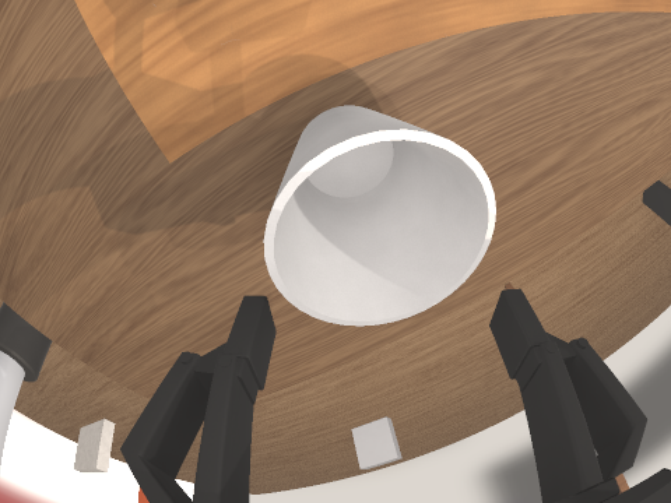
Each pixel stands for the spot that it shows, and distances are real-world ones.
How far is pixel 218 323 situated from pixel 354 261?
14.8cm

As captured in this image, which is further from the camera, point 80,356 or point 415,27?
point 80,356

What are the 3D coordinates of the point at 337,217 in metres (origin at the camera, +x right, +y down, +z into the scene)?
(0.001, -0.018, 0.164)

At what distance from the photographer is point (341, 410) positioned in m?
1.987

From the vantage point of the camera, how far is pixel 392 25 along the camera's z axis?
4.83 inches

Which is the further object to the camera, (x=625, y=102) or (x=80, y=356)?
(x=80, y=356)

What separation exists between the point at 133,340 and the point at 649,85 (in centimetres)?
50.6

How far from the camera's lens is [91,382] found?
1.492 metres

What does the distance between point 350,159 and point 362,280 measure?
0.067m

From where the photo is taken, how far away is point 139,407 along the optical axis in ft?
5.656

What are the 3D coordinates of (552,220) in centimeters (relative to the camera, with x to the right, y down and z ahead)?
(18.1, -2.7, 21.6)

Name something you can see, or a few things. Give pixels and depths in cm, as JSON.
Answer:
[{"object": "cup", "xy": [376, 220], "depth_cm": 16.1}]

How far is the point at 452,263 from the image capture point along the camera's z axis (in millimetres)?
121

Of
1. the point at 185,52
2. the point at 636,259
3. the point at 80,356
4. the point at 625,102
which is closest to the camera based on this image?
the point at 185,52

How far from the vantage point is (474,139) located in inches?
6.55

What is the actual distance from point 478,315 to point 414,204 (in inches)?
61.64

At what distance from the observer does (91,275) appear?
18.9cm

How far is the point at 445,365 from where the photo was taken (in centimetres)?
179.4
